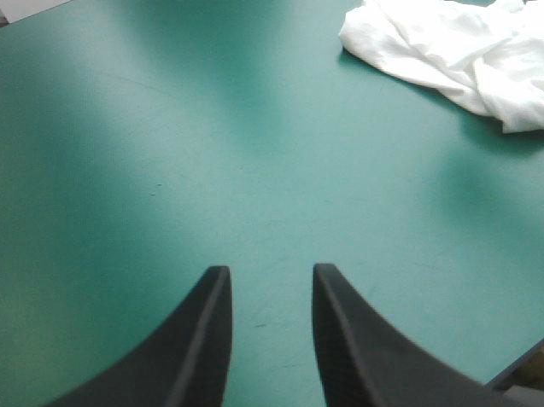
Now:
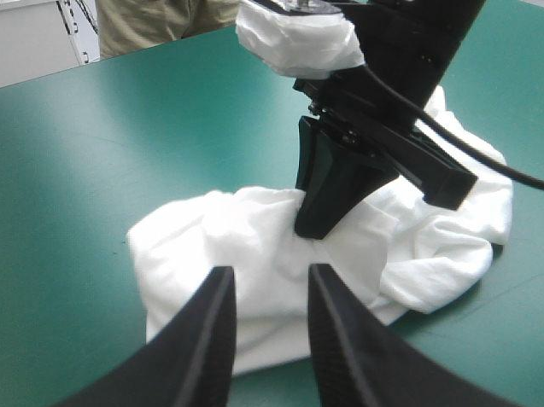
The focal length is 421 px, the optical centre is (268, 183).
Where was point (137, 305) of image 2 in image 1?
[176, 241]
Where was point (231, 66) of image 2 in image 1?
out of view
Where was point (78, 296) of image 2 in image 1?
[127, 233]
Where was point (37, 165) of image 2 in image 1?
[71, 108]
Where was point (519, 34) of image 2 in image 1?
out of view
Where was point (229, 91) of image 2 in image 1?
[245, 25]
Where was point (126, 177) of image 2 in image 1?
[154, 121]
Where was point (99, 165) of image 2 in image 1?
[128, 108]
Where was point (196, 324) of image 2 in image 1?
on the gripper
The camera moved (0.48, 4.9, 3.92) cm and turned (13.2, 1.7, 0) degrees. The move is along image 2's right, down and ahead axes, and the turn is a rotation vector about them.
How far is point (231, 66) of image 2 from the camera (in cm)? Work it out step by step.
Match in image 1: out of view, so can't triangulate
Depth by eye ~ 64.9 cm
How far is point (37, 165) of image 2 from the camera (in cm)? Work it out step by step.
Match in image 1: (71, 108)
Lens distortion: small
Corrected for the turn = (71, 108) rotated by (-13.2, -1.7, 0) degrees = (58, 205)
Parallax in y = 205 - 165 = 40 px
Pixels from centre = 205 - 183 = 22 px
Depth = (focal length * move down - pixels from centre * move ahead) / parallax = (421 * 4.9 - 22 * 3.92) / 40 = (2062.9 - 86.24) / 40 = 1976.66 / 40 = 49.4 cm
